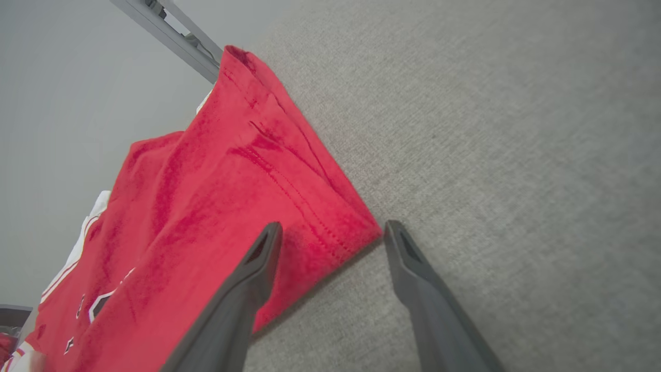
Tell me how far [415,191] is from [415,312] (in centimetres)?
4.3

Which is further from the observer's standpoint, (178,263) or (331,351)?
(178,263)

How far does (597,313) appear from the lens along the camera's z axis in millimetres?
60

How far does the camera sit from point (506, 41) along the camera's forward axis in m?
0.102

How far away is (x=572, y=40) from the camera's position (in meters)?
0.089

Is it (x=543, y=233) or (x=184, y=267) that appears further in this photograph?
(x=184, y=267)

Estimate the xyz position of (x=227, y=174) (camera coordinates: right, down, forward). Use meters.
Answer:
(-0.056, -0.006, 0.140)

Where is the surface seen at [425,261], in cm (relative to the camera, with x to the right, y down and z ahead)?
(3.0, 2.4, 7.8)

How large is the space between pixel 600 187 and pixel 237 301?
0.107m

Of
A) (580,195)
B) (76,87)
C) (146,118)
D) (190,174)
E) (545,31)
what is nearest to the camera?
(580,195)

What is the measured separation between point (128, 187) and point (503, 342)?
269mm

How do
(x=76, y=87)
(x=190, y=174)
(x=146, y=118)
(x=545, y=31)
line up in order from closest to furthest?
1. (x=545, y=31)
2. (x=190, y=174)
3. (x=76, y=87)
4. (x=146, y=118)

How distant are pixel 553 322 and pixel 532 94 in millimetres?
74

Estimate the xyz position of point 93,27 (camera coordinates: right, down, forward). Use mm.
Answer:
(-407, -272, 414)

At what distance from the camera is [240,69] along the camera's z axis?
0.191 metres

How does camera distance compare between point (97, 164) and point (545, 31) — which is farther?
point (97, 164)

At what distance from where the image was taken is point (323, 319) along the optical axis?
95 mm

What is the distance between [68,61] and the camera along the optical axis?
426 millimetres

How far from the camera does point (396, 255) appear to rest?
8.1 cm

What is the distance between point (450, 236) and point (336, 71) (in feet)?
0.384

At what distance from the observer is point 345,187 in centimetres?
11.1

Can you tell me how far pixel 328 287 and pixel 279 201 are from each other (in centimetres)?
4.5

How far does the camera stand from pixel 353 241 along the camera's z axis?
95 millimetres
